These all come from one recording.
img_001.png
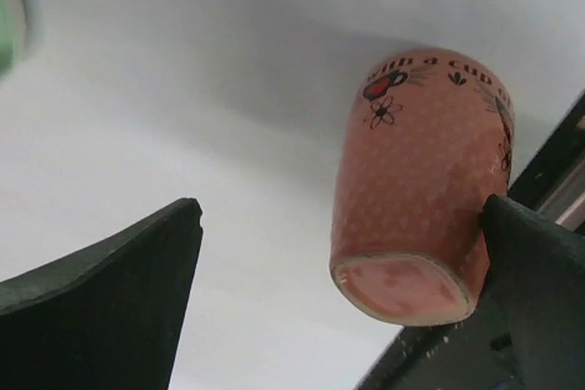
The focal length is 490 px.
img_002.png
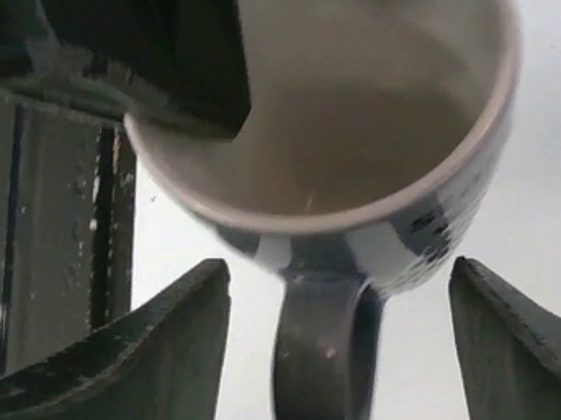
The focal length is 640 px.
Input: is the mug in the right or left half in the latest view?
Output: right
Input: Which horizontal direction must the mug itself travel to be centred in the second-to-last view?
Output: left
